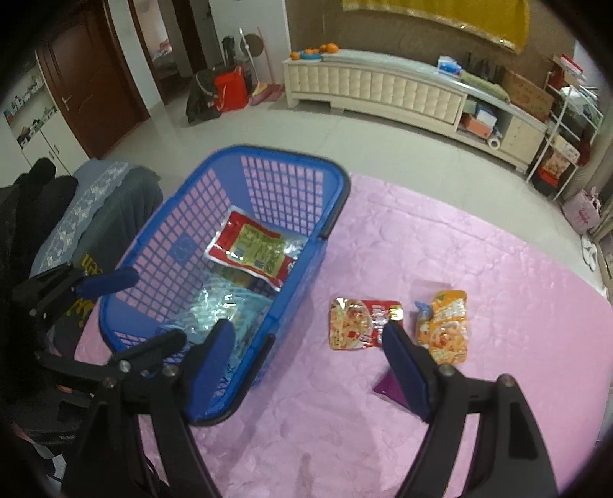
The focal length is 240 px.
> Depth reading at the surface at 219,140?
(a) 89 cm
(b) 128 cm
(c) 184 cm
b
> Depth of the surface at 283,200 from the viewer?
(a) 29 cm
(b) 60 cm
a
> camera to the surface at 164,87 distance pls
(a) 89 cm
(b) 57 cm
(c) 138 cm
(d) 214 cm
d
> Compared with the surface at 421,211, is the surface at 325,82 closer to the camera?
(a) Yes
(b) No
b
